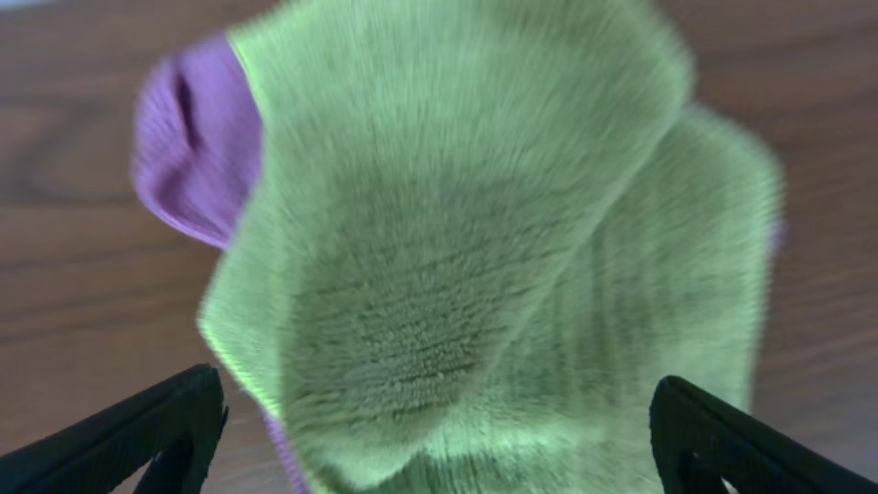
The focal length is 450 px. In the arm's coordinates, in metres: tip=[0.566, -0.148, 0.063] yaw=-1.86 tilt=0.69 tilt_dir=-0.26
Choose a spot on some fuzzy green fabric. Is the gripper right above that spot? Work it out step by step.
Fuzzy green fabric: at (446, 310)
Going straight down, the gripper lands at: (439, 394)
Offset right in the picture ≈ 0.002 m
Offset up in the picture ≈ 0.026 m
Picture right, in the arm's axes = (cos(yaw), sin(yaw)) = (cos(-1.86), sin(-1.86)) = (-0.285, -0.958)
Picture up, in the arm's axes = (-sin(yaw), cos(yaw)) = (0.958, -0.285)
Move = offset right · picture right + offset up · picture up = 0.002 · (-0.285, -0.958) + 0.026 · (0.958, -0.285) = (0.024, -0.009) m
Target = tip + move = (0.566, -0.148) + (0.024, -0.009) = (0.590, -0.157) m
Length of the move = √(0.024² + (-0.009)²) = 0.026 m
Lined up (within 0.02 m)? 0.026 ≥ 0.02, so no
